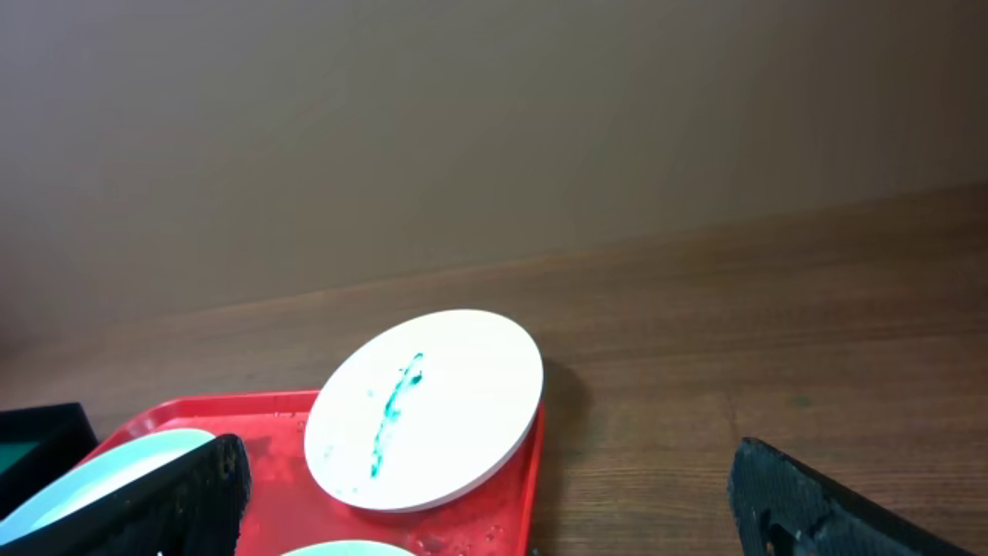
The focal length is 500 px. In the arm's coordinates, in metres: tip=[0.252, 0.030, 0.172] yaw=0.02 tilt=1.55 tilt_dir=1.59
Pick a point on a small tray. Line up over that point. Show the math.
Small tray: at (297, 518)
Spot straight below the gripper: below the image
Offset right in the image ≈ -0.176 m
Offset up in the image ≈ 0.159 m
Image right, in the arm's axes = (cos(yaw), sin(yaw)) = (cos(0.02), sin(0.02)) = (1.000, 0.020)
Image up, in the arm's axes = (-sin(yaw), cos(yaw)) = (-0.020, 1.000)
Move = offset right * image right + offset up * image up = -0.176 * (1.000, 0.020) + 0.159 * (-0.020, 1.000) = (-0.179, 0.155) m
New position = tip + move = (0.252, 0.030) + (-0.179, 0.155) = (0.073, 0.185) m
Length of the move = sqrt((-0.179)^2 + 0.155^2) = 0.237 m
Lined up already (within 0.02 m)? 0.237 >= 0.02, so no
